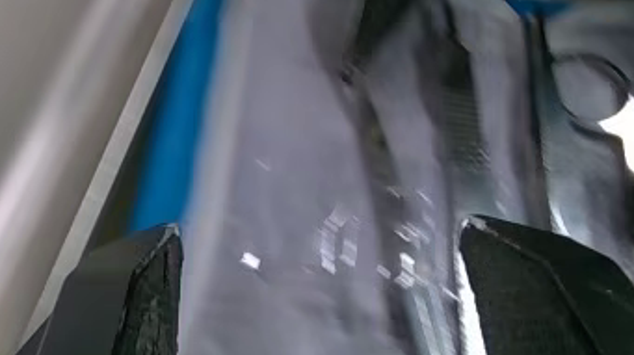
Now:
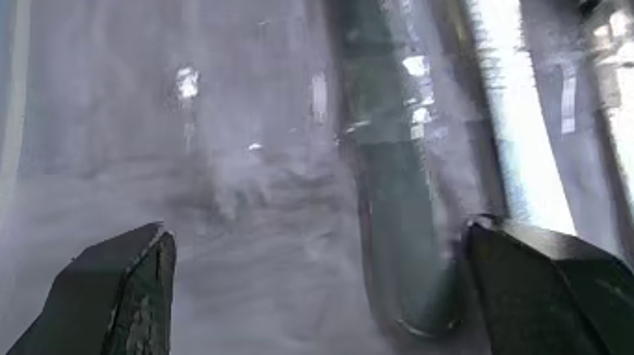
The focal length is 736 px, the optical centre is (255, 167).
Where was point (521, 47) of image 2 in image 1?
hidden
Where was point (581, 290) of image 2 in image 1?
on the gripper
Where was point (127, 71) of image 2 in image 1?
[290, 202]
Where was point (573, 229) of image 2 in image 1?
out of view
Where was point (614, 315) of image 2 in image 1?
on the gripper
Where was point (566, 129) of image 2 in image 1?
hidden
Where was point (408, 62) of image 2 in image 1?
hidden
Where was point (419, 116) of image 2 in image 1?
hidden
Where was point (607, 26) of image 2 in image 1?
out of view
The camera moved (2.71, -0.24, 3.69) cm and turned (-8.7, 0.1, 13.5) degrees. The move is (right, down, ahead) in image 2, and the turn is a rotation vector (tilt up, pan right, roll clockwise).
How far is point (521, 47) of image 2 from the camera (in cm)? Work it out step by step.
Match in image 1: hidden, so can't triangulate
Depth ≈ 12.0 cm
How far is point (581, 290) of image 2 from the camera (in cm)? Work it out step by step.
Match in image 1: it moves with the camera, so can't triangulate
Depth ≈ 7.1 cm
